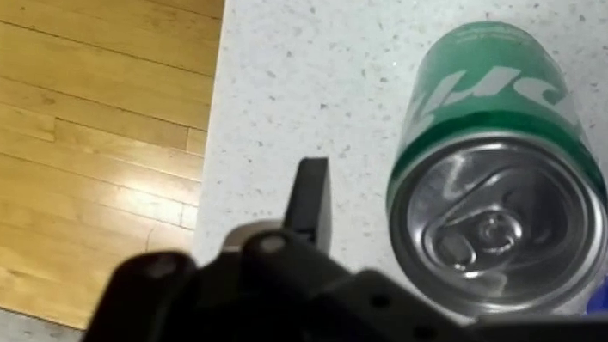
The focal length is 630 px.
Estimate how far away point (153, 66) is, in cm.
124.2
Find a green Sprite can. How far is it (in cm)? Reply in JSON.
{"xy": [496, 189], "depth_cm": 15.2}
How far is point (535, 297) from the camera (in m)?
0.161
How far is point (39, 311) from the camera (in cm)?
150.2
